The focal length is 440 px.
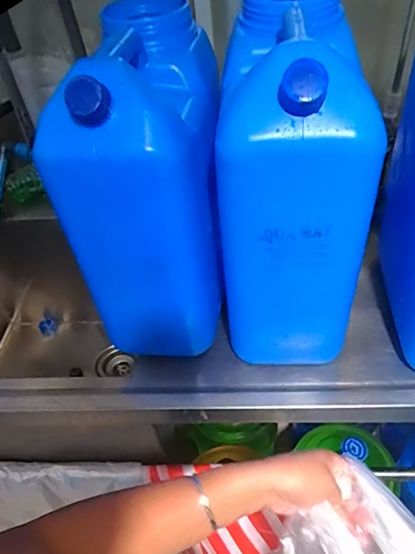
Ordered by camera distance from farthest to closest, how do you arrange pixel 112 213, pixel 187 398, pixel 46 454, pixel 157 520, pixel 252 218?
1. pixel 46 454
2. pixel 187 398
3. pixel 112 213
4. pixel 252 218
5. pixel 157 520

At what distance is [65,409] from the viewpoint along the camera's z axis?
65.4cm

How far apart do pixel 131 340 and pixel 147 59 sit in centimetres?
38.0

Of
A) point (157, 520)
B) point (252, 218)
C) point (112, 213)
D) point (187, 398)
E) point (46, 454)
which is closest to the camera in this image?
point (157, 520)

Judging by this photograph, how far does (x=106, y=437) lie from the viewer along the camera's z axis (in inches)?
33.35

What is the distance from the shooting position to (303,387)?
63.6 cm

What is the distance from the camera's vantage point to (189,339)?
0.68 meters

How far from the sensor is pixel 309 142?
1.329 feet

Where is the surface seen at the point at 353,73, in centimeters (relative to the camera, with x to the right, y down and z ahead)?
(12.8, -17.8, 39.4)

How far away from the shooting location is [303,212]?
448 millimetres

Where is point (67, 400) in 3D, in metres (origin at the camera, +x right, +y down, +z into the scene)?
(-0.212, 0.188, 0.663)

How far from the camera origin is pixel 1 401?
0.68 metres

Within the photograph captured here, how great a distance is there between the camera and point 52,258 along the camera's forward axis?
1.31 meters

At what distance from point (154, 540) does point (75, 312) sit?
124.3cm

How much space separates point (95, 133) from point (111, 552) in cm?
38.4

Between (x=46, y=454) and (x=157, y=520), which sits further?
(x=46, y=454)

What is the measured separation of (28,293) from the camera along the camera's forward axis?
1.41 meters

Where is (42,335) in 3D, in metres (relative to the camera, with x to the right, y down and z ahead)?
(-0.505, 0.178, 1.350)

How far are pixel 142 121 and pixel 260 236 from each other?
16.9 cm

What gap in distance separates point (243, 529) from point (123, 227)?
0.71 meters

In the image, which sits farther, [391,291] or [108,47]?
[391,291]

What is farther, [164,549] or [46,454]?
[46,454]

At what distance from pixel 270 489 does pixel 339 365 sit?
0.31m
